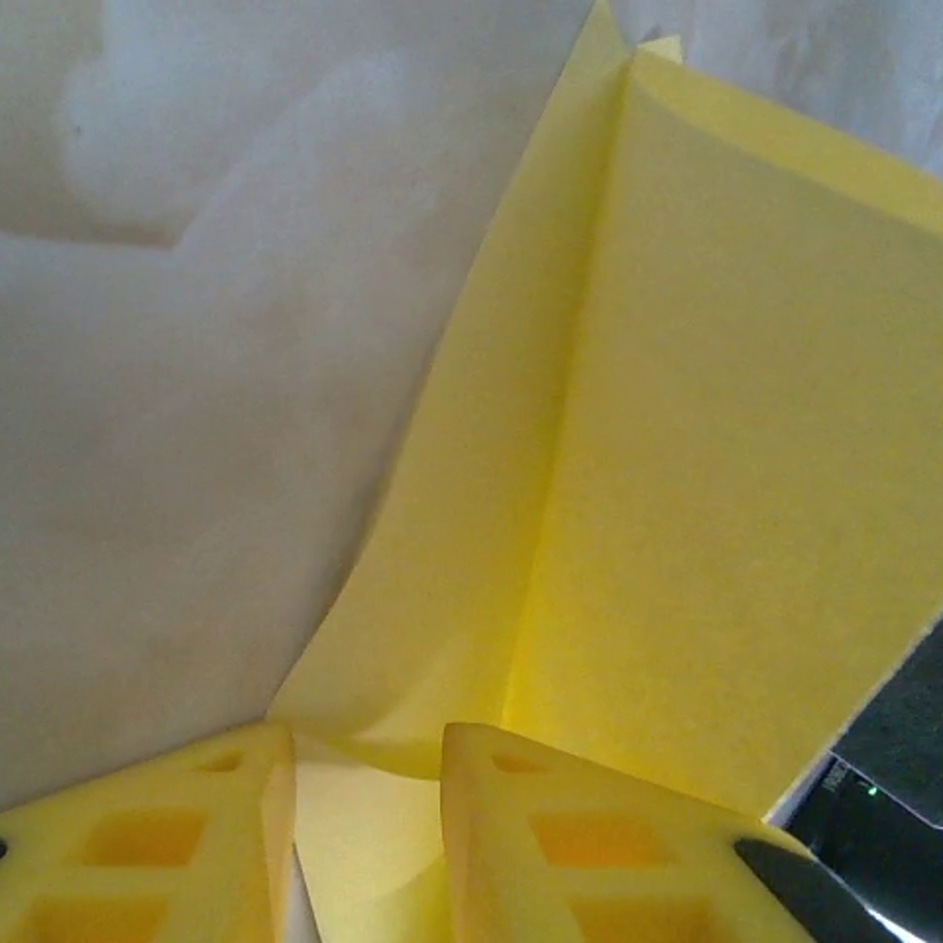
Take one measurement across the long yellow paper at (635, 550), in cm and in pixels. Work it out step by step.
Real size: about 5.6 cm
Edge pixels: (402, 444), (892, 667)
Size in the image = sqrt((892 - 402)^2 + (667 - 444)^2) = 538 px
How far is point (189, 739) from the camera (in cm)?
8.4
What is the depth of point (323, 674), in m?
0.096
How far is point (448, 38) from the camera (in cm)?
8.3
